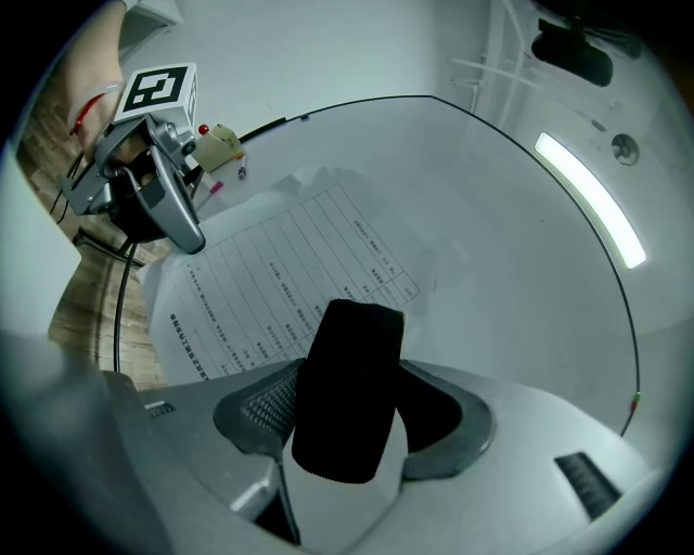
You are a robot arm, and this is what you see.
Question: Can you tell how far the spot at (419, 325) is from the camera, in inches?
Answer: 5.3 inches

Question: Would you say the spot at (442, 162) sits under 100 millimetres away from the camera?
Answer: no

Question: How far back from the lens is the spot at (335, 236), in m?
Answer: 0.172 metres

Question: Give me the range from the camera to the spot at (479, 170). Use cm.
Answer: 20.9 centimetres

